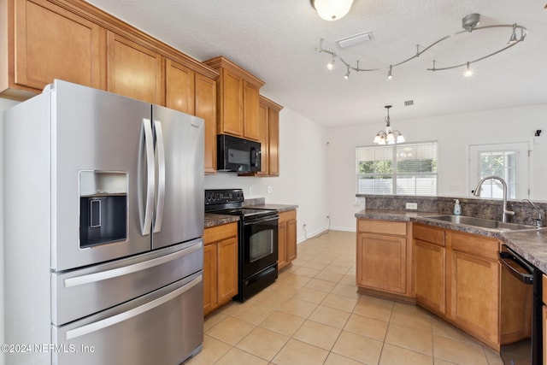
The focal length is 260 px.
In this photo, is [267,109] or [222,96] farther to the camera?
[267,109]

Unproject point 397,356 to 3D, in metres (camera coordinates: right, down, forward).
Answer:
(0.91, 1.28, 1.89)

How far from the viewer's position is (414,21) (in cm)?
214

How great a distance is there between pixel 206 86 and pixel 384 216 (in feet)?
7.57

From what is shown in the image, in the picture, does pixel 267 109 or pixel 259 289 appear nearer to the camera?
pixel 259 289

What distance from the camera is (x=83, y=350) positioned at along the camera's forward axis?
125cm

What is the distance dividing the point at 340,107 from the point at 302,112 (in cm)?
76

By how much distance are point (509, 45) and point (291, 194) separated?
3.51m

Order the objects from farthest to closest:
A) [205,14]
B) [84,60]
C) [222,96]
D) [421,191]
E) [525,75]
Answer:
[421,191]
[525,75]
[222,96]
[205,14]
[84,60]

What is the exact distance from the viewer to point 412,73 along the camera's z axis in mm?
3254

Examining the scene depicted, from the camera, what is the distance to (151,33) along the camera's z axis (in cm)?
232

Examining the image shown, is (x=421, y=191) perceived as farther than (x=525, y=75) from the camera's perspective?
Yes

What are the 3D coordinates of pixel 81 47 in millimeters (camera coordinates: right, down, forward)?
(-1273, -896, 1699)

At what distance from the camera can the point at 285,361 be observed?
6.05 ft

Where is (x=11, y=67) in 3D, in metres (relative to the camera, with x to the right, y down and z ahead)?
(-1.44, -0.63, 1.40)

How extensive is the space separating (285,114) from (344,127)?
2.36 m

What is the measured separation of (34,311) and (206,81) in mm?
2249

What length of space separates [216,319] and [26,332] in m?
1.37

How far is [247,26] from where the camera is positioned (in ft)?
7.26

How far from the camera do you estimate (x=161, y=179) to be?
1558 mm

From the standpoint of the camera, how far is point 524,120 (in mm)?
4789

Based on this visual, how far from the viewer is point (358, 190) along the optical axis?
20.9 ft

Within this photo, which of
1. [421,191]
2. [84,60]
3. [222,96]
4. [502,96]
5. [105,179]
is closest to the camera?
[105,179]
